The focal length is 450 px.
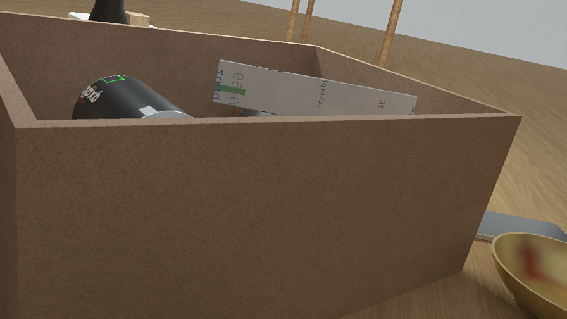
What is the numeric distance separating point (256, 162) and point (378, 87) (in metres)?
0.322

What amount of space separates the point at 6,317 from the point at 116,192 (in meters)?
0.121

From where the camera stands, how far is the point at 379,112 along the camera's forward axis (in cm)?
40.3

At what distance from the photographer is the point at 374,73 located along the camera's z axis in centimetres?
53.5

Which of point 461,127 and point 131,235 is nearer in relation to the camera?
point 131,235

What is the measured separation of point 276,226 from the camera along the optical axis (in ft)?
0.916

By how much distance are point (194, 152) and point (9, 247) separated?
0.321 feet

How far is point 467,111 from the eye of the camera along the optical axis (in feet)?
1.461

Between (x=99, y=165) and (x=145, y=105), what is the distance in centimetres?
11.9

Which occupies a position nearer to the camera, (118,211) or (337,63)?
(118,211)

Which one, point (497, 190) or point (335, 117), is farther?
point (497, 190)

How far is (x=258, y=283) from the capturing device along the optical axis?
291 mm

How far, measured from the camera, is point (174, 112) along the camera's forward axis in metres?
0.304

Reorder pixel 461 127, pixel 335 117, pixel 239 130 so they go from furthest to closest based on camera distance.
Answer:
pixel 461 127, pixel 335 117, pixel 239 130

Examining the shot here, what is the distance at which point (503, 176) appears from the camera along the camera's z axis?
2.631 feet

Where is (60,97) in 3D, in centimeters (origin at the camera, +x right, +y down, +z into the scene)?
(-22.3, -6.2, 45.4)

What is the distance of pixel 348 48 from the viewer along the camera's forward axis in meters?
2.322

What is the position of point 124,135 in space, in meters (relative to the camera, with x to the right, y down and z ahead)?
(-0.069, -0.010, 0.199)

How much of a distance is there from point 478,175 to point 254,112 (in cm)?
25.2

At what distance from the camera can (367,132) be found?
11.58 inches

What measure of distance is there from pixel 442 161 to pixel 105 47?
342 millimetres

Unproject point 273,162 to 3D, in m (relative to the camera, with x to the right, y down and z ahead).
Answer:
(-0.006, 0.002, 0.256)

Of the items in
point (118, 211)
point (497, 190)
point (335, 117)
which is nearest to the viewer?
point (118, 211)
